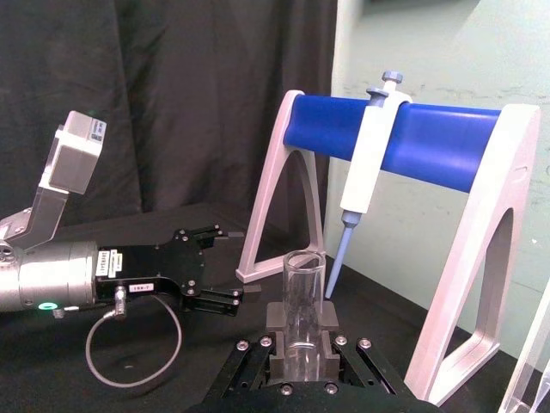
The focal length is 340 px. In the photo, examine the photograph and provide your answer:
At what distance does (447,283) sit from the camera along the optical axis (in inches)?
11.11

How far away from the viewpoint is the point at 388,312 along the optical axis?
0.463m

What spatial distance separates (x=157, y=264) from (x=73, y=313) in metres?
0.190

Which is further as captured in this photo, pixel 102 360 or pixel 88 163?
pixel 102 360

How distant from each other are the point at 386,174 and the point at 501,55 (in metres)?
0.332

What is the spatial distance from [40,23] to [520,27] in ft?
2.540

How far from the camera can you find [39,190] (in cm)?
22.4

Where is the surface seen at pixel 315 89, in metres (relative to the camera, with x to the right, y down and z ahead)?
(0.102, -0.289, 0.827)

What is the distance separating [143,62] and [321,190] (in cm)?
54.8

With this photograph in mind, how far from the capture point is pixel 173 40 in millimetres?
651

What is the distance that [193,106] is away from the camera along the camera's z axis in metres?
0.713

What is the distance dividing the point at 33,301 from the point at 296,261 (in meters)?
0.245

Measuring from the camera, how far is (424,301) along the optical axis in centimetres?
83.0

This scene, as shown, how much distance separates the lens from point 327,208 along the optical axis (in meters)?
1.002

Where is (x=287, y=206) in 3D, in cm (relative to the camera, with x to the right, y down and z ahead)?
(3.8, 0.0, 98.1)

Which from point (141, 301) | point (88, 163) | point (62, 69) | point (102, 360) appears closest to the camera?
point (88, 163)

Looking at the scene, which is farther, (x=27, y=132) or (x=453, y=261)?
(x=27, y=132)

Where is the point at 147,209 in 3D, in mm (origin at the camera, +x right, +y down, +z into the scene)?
(-276, 5, 734)

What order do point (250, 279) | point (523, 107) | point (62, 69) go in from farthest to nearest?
1. point (62, 69)
2. point (250, 279)
3. point (523, 107)

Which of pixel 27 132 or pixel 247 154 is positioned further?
pixel 247 154

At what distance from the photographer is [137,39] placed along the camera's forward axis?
617 millimetres

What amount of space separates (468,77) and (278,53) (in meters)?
0.397

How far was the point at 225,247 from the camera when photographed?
0.598 m
